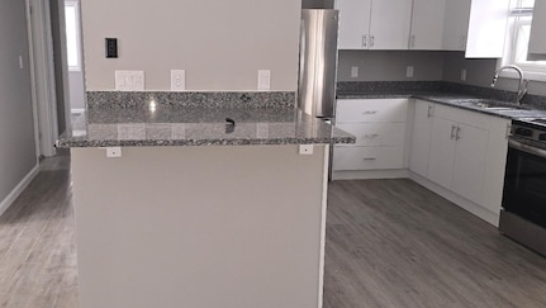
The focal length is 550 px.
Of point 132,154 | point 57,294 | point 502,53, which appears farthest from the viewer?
point 502,53

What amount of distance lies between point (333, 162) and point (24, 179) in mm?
3117

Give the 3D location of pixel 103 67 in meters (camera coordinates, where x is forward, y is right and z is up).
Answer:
(2.69, -0.85, 0.43)

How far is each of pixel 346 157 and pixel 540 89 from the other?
1.85 m

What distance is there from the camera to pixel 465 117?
4.81 meters

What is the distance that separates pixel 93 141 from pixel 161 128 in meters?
0.33

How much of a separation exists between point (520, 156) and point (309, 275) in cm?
207

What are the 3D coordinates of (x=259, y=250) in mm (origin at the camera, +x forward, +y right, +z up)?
(2752, -72, -486)

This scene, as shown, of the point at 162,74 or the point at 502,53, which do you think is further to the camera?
the point at 502,53

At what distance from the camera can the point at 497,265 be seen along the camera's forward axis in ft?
12.2

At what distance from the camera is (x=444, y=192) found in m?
5.29

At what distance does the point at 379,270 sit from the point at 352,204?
4.74 ft

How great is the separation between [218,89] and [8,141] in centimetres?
273

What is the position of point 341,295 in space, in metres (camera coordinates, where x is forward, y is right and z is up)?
(3.19, 0.39, -0.82)

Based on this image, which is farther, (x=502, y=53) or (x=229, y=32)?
(x=502, y=53)

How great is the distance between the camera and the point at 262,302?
2.79 meters

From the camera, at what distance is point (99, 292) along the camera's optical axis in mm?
2602

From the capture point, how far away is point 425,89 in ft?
21.0

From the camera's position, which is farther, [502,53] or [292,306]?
[502,53]

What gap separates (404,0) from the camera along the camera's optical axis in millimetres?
5800

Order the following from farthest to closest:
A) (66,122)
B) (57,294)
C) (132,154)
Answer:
1. (66,122)
2. (57,294)
3. (132,154)

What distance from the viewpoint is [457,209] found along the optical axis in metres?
4.92

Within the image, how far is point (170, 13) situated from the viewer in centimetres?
274
